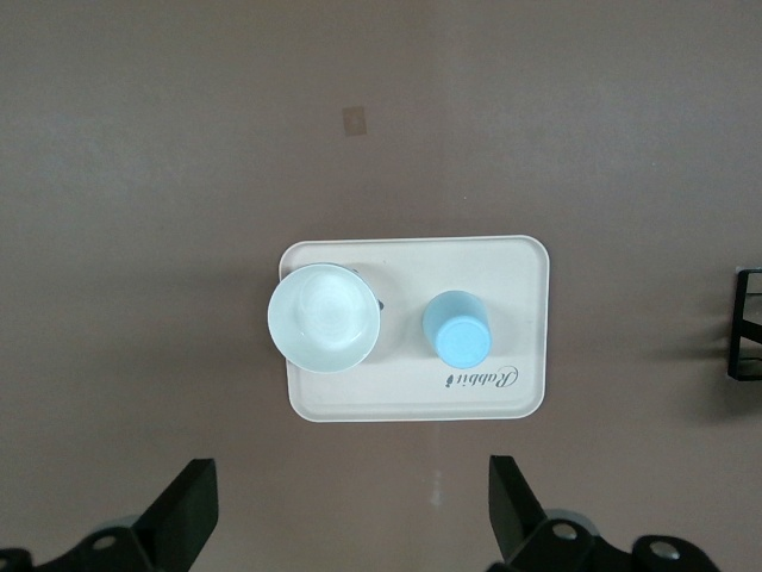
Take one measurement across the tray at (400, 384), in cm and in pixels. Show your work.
True span ~ 22.2 cm
Opposite edges: (413, 239), (417, 420)
Span in pixels = sqrt((417 - 413)**2 + (420 - 239)**2) = 181 px
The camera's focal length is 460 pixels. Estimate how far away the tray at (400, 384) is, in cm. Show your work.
Distance from the camera = focal length * true span / span in pixels = 460 * 22.2 / 181 = 56.4 cm
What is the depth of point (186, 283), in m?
0.546
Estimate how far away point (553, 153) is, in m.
0.505
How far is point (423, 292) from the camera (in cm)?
53.9
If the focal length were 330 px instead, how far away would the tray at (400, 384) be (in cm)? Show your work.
Distance from the camera = focal length * true span / span in pixels = 330 * 22.2 / 181 = 40.5 cm
